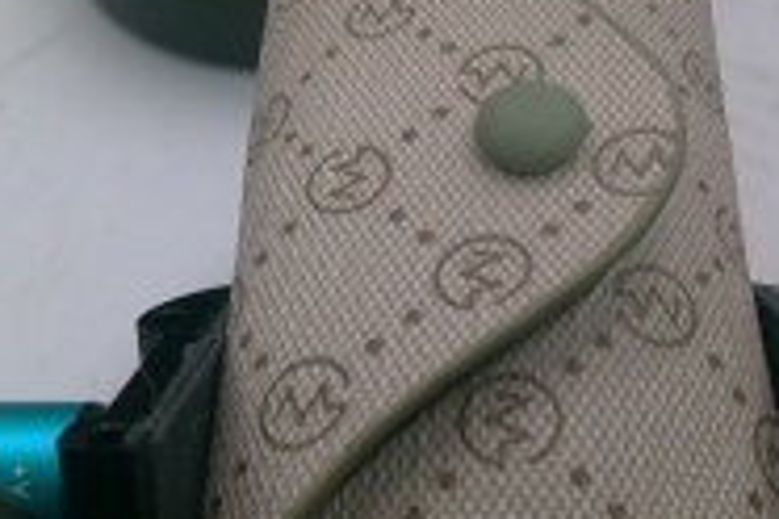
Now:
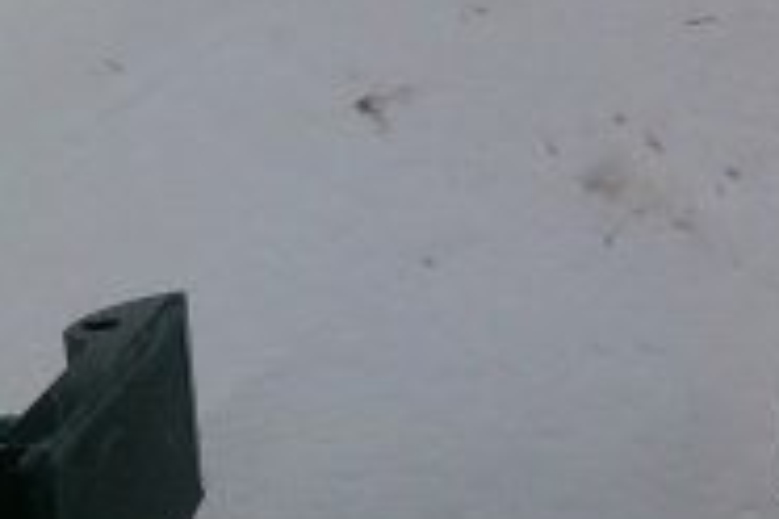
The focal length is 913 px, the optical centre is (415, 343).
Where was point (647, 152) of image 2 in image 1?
out of view
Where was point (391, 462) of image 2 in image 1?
out of view
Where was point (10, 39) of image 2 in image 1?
out of view
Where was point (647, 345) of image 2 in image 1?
out of view
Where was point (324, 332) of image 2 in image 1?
out of view
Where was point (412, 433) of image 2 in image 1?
out of view
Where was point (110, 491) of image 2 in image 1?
on the gripper
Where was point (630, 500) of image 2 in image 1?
out of view
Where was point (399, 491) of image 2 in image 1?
out of view
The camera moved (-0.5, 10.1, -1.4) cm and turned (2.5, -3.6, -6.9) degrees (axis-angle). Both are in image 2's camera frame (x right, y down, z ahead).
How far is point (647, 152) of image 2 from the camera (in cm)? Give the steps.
Match in image 1: out of view, so can't triangulate
Estimated depth ≈ 18.1 cm
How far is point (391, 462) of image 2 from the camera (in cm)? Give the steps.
Match in image 1: out of view, so can't triangulate
Estimated depth ≈ 14.1 cm
